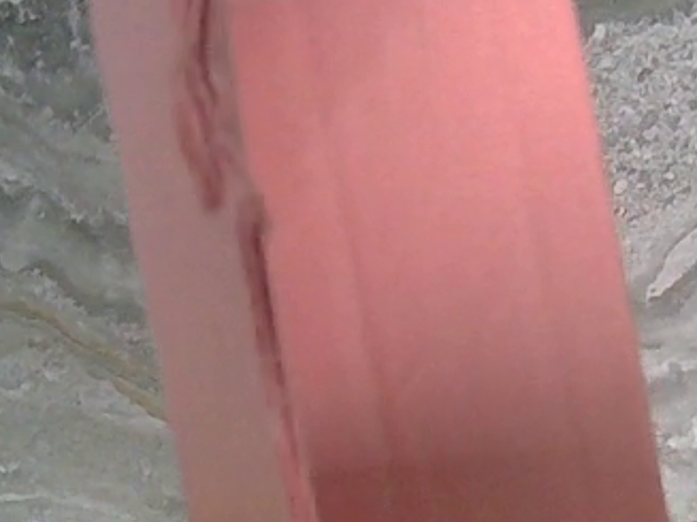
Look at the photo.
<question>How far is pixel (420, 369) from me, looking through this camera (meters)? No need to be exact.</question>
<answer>approx. 0.07 meters</answer>
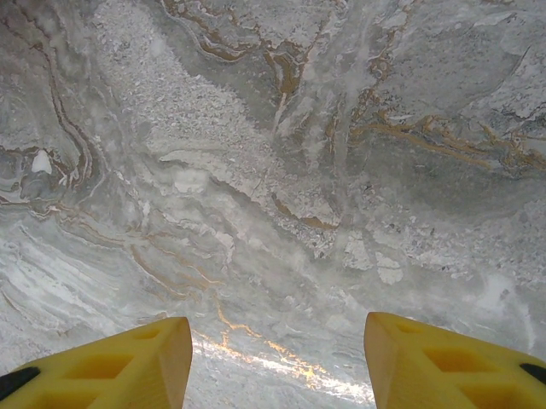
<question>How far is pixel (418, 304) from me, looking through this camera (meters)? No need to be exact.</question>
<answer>approx. 0.16 meters</answer>
